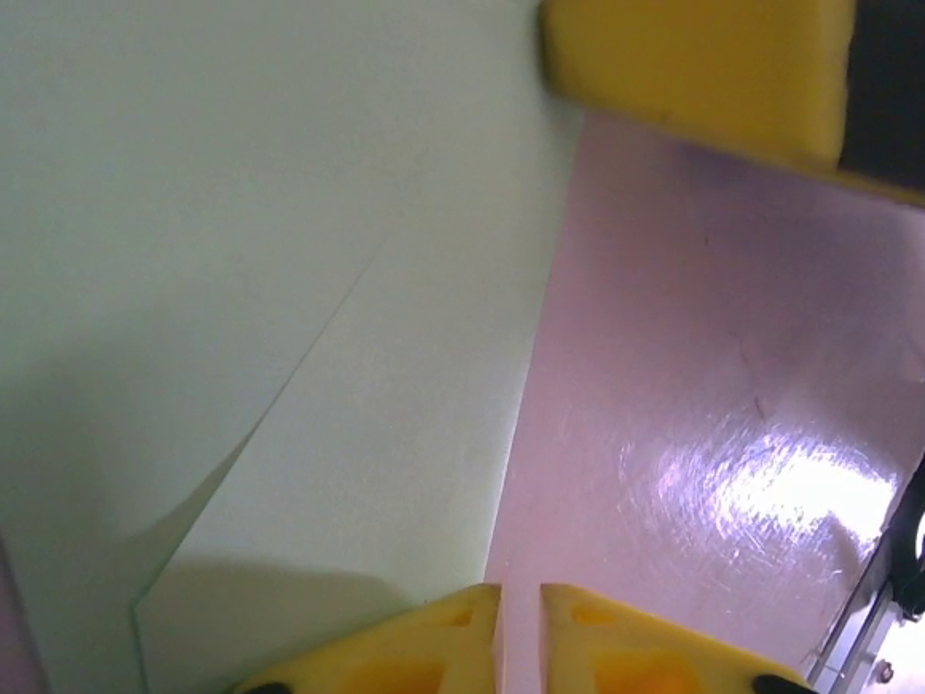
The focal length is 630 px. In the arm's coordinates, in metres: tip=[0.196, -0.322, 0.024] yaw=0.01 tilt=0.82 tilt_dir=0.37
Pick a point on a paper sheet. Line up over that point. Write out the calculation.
Paper sheet: pixel (287, 319)
Going straight down, the gripper lands at: (481, 594)
Offset right in the picture ~ -0.029 m
Offset up in the picture ~ 0.046 m
Picture right, in the arm's axes = (cos(yaw), sin(yaw)) = (cos(0.01), sin(0.01)) = (1.000, 0.010)
Picture up, in the arm's axes = (-sin(yaw), cos(yaw)) = (-0.010, 1.000)
Move = offset right * picture right + offset up * picture up = -0.029 * (1.000, 0.010) + 0.046 * (-0.010, 1.000) = (-0.029, 0.046) m
Target = tip + move = (0.196, -0.322) + (-0.029, 0.046) = (0.167, -0.276) m
Length of the move = sqrt((-0.029)**2 + 0.046**2) = 0.054 m
Lined up already (within 0.02 m)? 0.054 >= 0.02, so no
